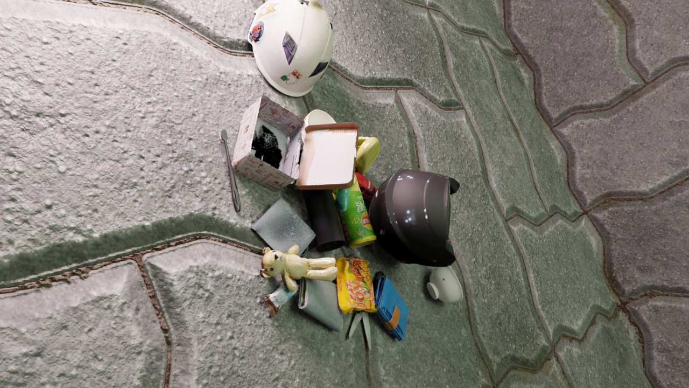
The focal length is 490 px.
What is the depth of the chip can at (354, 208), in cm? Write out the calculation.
Opposite edges: (353, 178), (373, 242)
Physical size parallel to the image plane ≈ 16.5 cm
Size in pixels = √((373 − 353)² + (242 − 178)²) = 67 px
Depth = focal length × physical size ÷ size in pixels = 490 × 16.5 ÷ 67 = 120.7 cm
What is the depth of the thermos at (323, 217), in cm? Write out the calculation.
Opposite edges: (316, 189), (332, 250)
Physical size parallel to the image plane ≈ 14.4 cm
Size in pixels = √((332 − 316)² + (250 − 189)²) = 63 px
Depth = focal length × physical size ÷ size in pixels = 490 × 14.4 ÷ 63 = 112.0 cm
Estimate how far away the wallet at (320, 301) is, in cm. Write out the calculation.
Opposite edges: (331, 281), (331, 329)
Physical size parallel to the image plane ≈ 10.3 cm
Size in pixels = 329 − 281 = 48 px
Depth = focal length × physical size ÷ size in pixels = 490 × 10.3 ÷ 48 = 105.1 cm
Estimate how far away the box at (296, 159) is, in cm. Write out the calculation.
Opposite edges: (234, 145), (356, 145)
Physical size parallel to the image plane ≈ 27.1 cm
Size in pixels = 356 − 234 = 122 px
Depth = focal length × physical size ÷ size in pixels = 490 × 27.1 ÷ 122 = 108.8 cm
